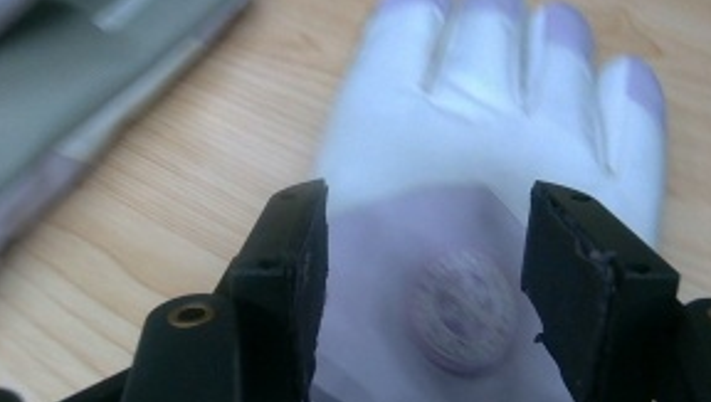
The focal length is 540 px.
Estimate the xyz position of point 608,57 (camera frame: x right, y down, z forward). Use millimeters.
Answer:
(102, -58, 211)

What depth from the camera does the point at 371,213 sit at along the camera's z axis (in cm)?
14.0

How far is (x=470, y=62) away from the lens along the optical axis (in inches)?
6.46

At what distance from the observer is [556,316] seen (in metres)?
0.087

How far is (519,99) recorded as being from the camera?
0.158 meters

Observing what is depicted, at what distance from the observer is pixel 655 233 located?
0.148 metres

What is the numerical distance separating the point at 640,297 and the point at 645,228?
88 mm

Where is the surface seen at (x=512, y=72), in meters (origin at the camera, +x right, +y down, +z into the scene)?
(0.048, -0.040, 0.164)

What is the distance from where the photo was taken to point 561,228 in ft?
0.282

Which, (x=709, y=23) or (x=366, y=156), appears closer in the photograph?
(x=366, y=156)

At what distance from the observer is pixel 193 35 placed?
196 mm

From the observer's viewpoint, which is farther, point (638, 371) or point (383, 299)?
point (383, 299)

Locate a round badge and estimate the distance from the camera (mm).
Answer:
(462, 307), 125 mm

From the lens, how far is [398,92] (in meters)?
0.162

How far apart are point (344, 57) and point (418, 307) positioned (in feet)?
0.404

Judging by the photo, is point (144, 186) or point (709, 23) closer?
point (144, 186)

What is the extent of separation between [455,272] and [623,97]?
9.1cm

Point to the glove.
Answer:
(492, 154)

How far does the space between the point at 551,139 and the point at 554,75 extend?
0.092ft
